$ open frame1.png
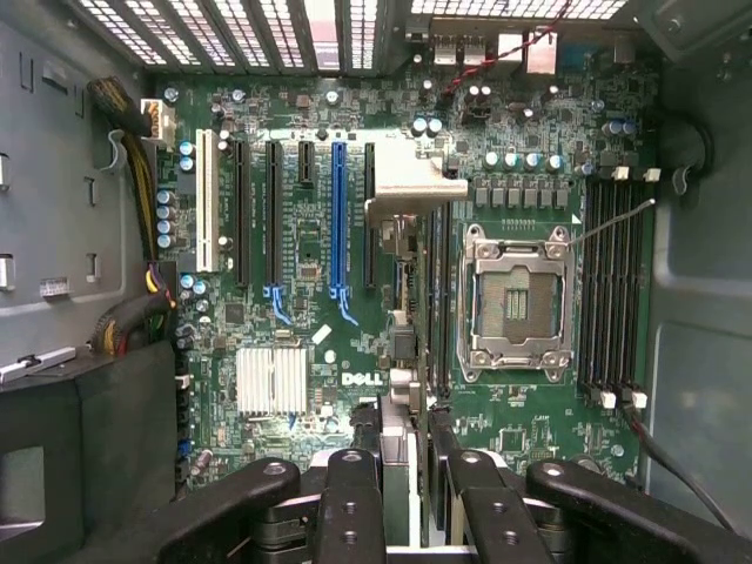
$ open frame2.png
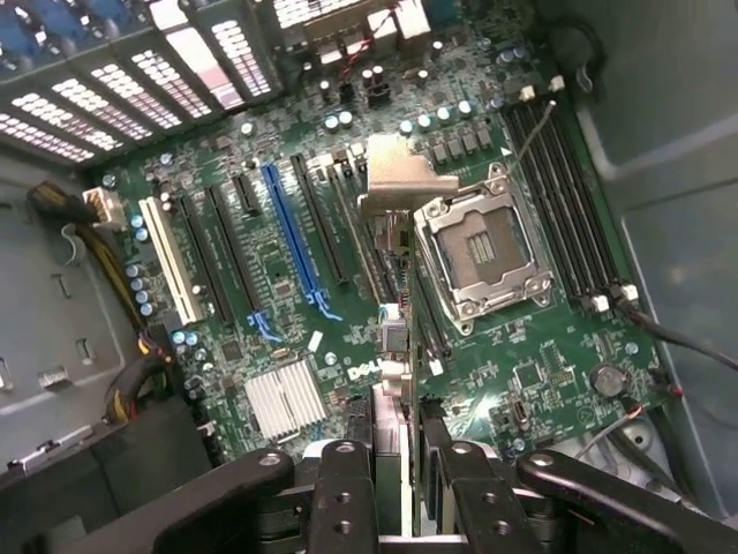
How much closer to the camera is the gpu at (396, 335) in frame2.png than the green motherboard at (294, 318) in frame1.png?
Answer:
0.147 metres
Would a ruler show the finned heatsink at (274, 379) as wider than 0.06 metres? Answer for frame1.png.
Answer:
no
